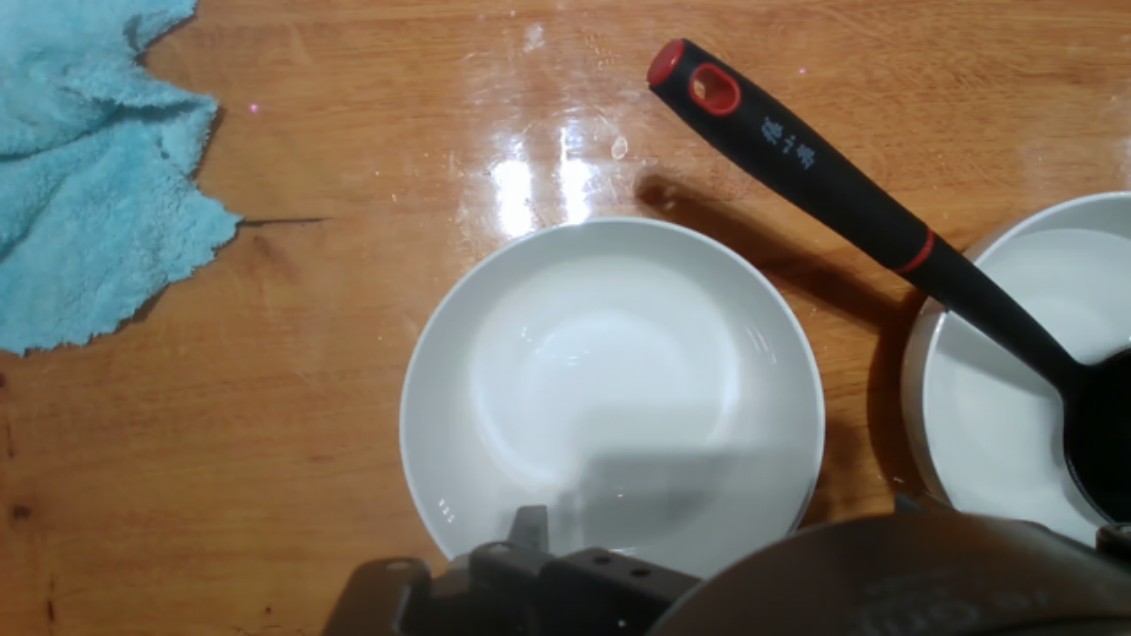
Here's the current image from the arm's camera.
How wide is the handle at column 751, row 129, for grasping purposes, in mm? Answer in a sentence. The physical width of the handle at column 751, row 129 comes out to 21 millimeters.
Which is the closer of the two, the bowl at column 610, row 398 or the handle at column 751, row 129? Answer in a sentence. Of the bowl at column 610, row 398 and the handle at column 751, row 129, the camera is closer to the handle.
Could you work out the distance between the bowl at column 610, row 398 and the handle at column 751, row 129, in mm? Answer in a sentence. The actual distance between the bowl at column 610, row 398 and the handle at column 751, row 129 is close to 182 millimeters.
